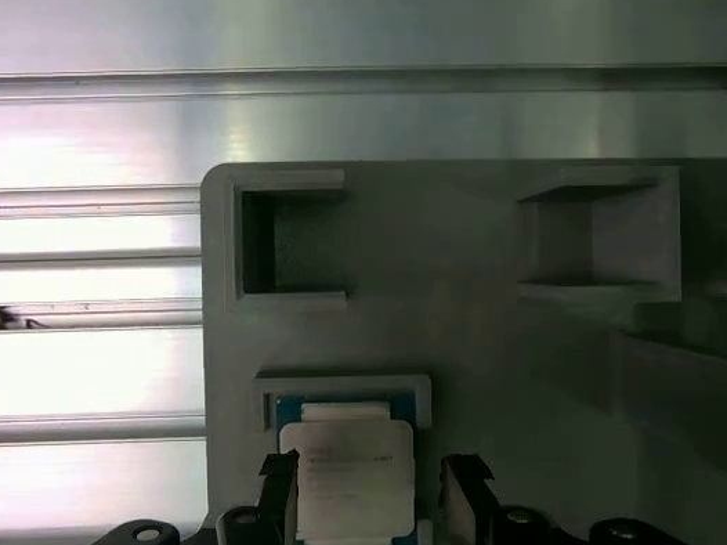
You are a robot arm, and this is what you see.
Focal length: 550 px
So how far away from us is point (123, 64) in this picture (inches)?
7 inches
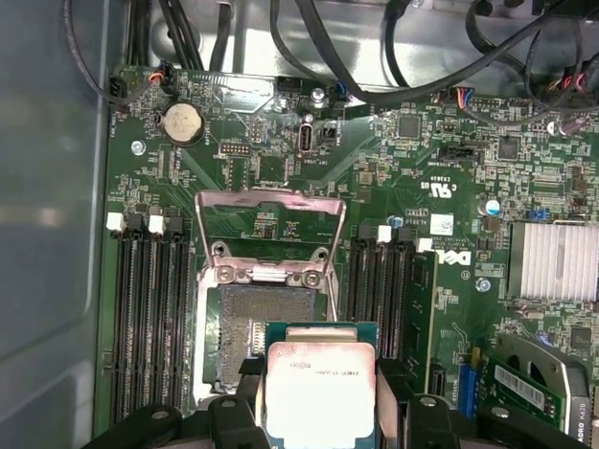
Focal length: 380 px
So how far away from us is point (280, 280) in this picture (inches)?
8 inches
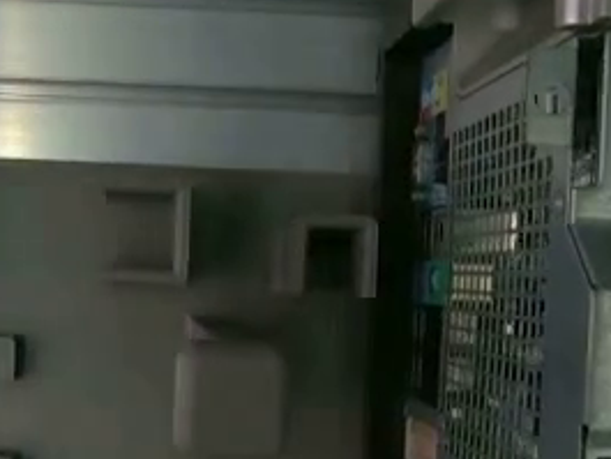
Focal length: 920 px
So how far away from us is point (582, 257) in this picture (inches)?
9 inches
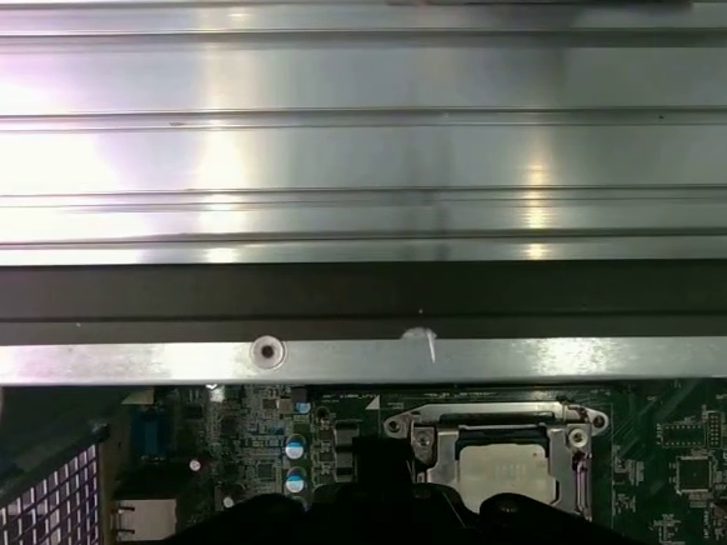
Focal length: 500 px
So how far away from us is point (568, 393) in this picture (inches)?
9 inches
